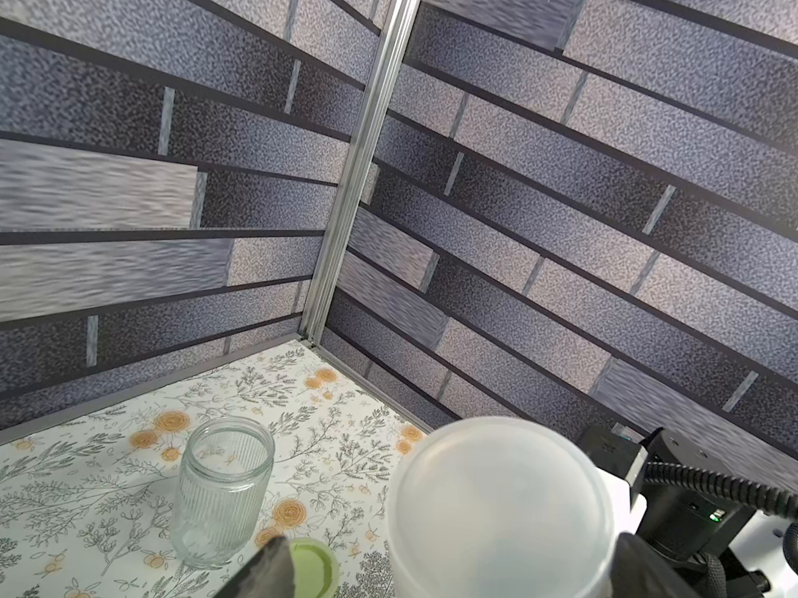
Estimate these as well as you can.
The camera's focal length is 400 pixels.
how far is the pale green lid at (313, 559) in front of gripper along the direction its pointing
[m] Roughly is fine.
0.23

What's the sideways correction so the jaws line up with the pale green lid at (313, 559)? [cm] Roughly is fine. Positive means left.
15

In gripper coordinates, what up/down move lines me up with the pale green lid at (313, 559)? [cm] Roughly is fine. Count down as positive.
34

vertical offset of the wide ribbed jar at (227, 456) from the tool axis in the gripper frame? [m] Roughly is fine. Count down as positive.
0.18

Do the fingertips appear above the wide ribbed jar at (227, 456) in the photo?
no

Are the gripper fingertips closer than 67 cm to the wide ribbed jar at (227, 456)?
yes

